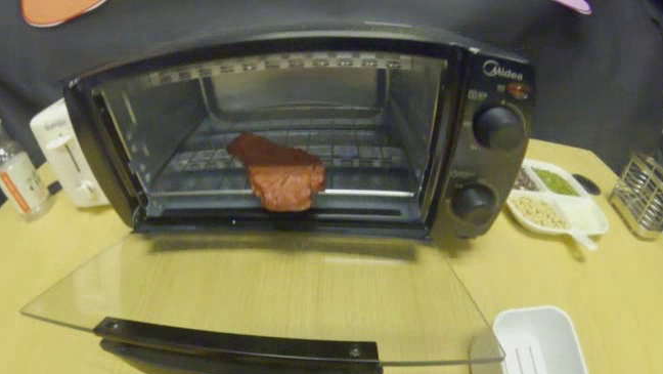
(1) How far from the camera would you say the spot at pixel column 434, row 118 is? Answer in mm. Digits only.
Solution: 231
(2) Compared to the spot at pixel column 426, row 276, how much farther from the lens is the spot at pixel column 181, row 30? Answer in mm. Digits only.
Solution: 233
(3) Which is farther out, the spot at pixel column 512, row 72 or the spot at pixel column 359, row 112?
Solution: spot at pixel column 359, row 112
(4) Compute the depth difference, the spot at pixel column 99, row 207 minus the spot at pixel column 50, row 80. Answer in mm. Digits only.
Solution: -111
